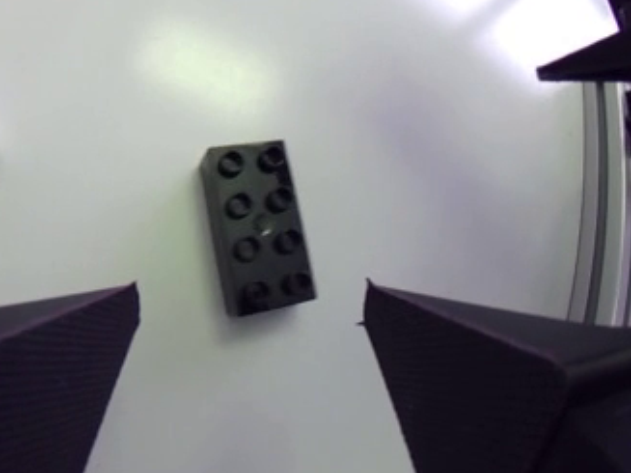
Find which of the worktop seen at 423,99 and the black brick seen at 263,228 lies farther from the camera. worktop
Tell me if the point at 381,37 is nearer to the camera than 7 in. Nope
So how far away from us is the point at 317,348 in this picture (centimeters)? 18.3
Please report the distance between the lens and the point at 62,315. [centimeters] 7.5
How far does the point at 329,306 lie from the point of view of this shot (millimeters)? 188
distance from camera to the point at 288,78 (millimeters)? 195
